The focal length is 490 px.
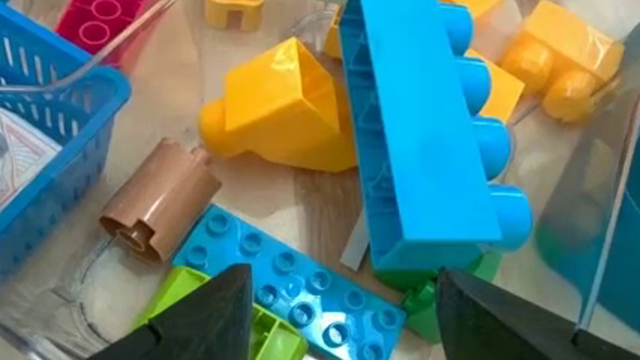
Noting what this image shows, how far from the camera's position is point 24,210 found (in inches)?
5.79

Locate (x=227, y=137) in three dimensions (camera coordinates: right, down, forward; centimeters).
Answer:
(-4.1, -1.8, 21.1)

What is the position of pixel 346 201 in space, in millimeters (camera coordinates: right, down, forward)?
(13, 11, 242)

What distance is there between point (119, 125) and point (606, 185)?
226 mm

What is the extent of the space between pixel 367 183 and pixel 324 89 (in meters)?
0.048

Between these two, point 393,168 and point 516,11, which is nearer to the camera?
point 393,168

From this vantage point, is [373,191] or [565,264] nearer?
[373,191]

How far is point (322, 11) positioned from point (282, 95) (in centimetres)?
12.3

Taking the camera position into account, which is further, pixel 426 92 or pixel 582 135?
pixel 582 135

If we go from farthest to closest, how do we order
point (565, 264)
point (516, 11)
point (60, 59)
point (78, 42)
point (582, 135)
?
1. point (516, 11)
2. point (582, 135)
3. point (565, 264)
4. point (78, 42)
5. point (60, 59)

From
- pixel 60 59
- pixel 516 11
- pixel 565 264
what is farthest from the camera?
pixel 516 11

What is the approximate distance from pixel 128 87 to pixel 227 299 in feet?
0.388

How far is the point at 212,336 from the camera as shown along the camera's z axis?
71mm

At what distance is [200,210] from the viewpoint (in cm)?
19.8

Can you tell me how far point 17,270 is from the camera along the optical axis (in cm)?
18.2

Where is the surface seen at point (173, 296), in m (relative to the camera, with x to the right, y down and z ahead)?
(-0.055, 0.043, 0.177)

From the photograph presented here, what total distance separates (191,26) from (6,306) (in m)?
0.168

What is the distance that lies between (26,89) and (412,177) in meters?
0.151

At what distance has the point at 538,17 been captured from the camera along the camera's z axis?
0.301 m

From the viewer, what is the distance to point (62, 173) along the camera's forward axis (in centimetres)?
15.8

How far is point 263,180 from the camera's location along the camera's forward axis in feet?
0.772

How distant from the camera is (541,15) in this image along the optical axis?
30.2cm

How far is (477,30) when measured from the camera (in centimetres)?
32.7
